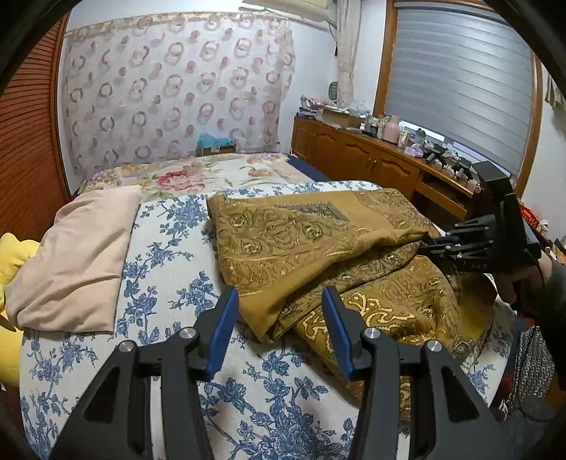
The bed at 170,255 — depth (cm)? Leave out the unit.
=> 22.2
How far away does the surface at 213,158 sit from the point where this was shot (cm)? Leave out the unit.
=> 131.7
What's the z-distance of the surface at 270,312 from the camera (cm)? Leave out the unit.
=> 15.7
Figure out whether the surface at 321,107 or the surface at 463,231 is nearer the camera.
=> surface at 463,231
